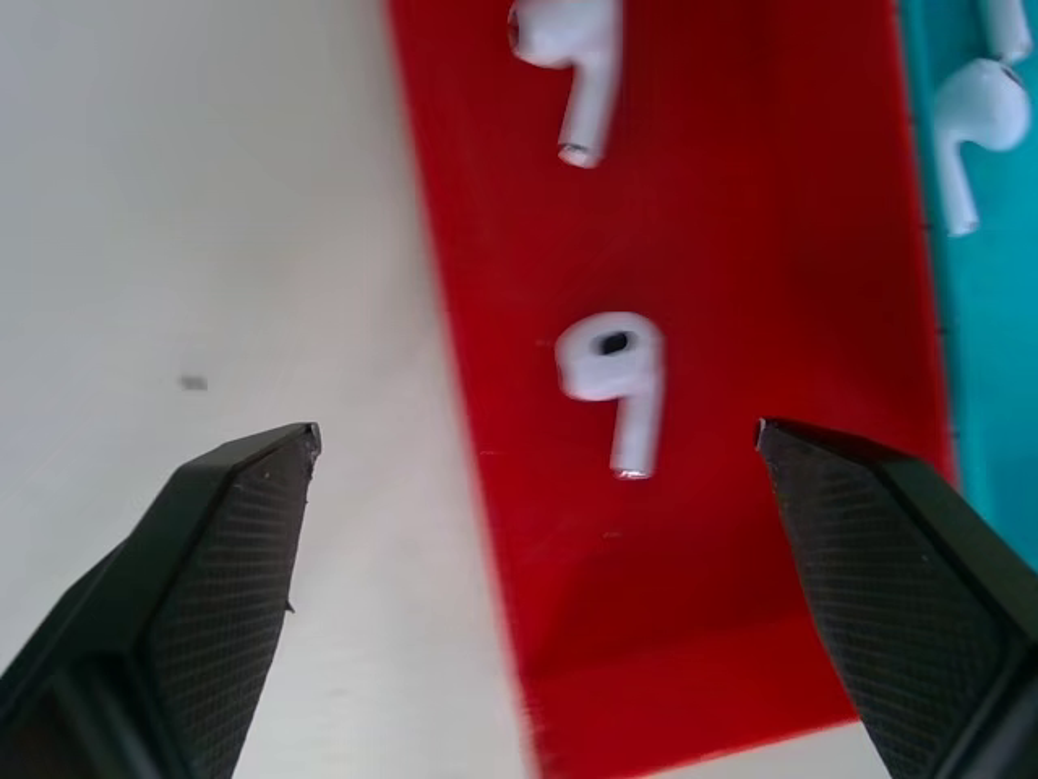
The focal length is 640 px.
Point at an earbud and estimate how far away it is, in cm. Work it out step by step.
Position in the image: (615, 388)
Edge pixels: (566, 395), (662, 395)
Size in pixels = 662 - 566 = 96 px
True size: about 2.3 cm
Distance = focal length * true size / size in pixels = 640 * 2.3 / 96 = 15.3 cm
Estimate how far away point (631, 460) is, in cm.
14.7
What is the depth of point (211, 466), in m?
0.08
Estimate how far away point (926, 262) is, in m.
0.13
